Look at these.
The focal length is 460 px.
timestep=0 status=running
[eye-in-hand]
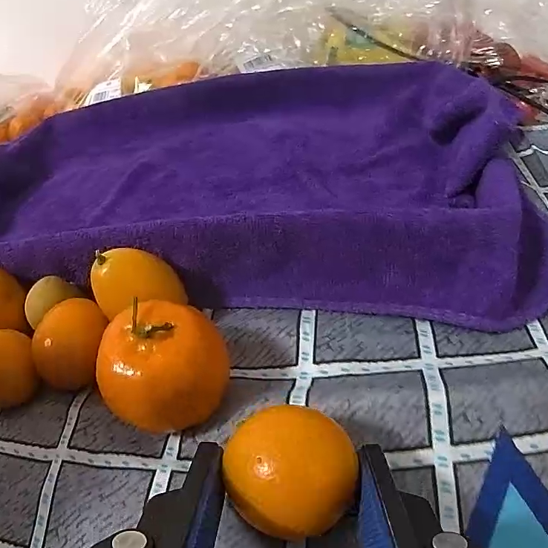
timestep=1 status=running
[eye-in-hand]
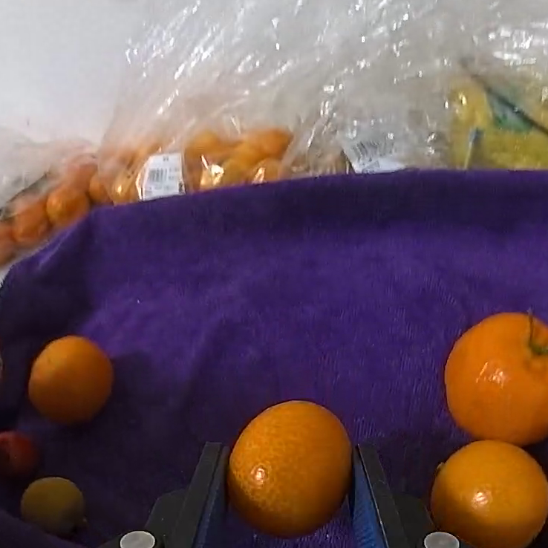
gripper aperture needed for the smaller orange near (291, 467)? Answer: 1.2 inches.
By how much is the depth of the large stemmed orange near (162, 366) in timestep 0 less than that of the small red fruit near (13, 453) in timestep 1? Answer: 1.6 inches.
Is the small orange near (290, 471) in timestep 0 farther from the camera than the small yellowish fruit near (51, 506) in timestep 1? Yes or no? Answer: No.
